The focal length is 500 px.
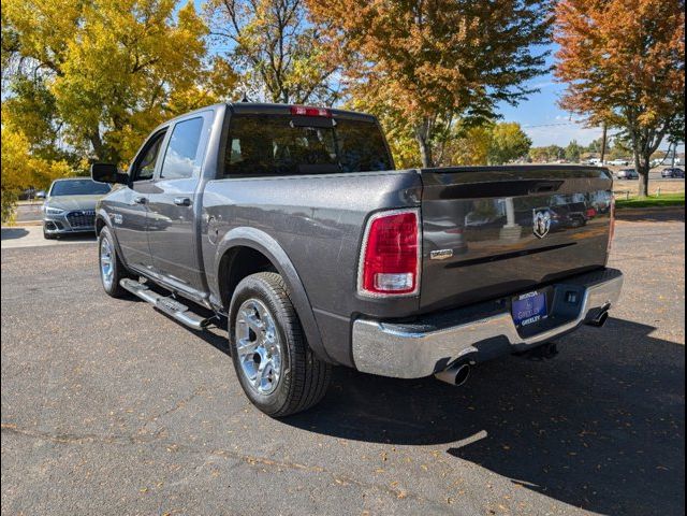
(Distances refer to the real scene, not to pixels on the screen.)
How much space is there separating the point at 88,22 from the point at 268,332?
1966 centimetres

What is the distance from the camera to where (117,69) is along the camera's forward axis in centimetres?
1770

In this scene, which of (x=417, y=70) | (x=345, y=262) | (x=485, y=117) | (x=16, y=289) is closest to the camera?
(x=345, y=262)

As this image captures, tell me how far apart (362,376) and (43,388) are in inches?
88.4

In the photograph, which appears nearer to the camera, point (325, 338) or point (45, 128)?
point (325, 338)

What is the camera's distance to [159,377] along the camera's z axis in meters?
3.71

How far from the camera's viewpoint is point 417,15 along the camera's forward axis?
13211 millimetres

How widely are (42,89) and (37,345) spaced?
19393mm

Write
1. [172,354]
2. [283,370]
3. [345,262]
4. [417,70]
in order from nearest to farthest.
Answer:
[345,262] → [283,370] → [172,354] → [417,70]

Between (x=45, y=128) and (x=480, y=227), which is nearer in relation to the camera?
(x=480, y=227)

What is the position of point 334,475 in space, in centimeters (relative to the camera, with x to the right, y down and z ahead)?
(-5, 110, 253)

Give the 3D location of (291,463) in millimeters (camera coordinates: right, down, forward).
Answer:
(-275, 1085, 2635)

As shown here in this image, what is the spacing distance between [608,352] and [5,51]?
22.7 metres

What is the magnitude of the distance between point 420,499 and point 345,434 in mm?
687

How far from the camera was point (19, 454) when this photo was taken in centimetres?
266

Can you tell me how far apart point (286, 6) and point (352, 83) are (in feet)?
31.3

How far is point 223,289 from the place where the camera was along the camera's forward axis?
3533mm

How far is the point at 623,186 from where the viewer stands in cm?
4638

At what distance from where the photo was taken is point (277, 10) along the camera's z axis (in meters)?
22.3

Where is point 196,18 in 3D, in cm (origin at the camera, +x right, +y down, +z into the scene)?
(-589, -960, 2006)

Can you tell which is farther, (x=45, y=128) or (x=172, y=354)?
(x=45, y=128)

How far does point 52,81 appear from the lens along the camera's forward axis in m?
18.5

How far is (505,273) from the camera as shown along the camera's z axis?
2.71 metres
